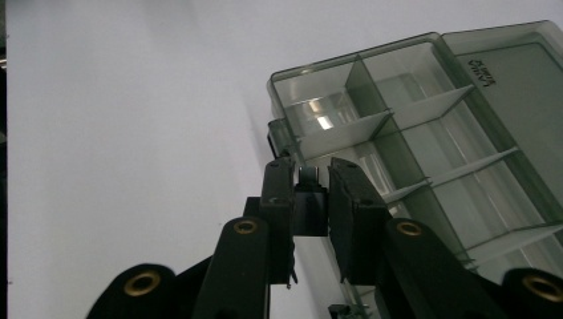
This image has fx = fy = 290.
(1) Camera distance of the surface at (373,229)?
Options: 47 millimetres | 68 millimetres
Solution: 68 millimetres
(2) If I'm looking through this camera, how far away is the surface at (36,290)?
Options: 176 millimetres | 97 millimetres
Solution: 176 millimetres
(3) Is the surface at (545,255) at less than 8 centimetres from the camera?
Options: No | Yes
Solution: No
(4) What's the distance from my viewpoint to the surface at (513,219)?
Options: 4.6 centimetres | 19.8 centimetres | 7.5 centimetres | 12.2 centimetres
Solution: 19.8 centimetres
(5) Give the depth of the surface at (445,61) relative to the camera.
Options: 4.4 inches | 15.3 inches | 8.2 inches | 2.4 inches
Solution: 8.2 inches
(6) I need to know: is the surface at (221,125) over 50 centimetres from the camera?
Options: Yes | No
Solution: No
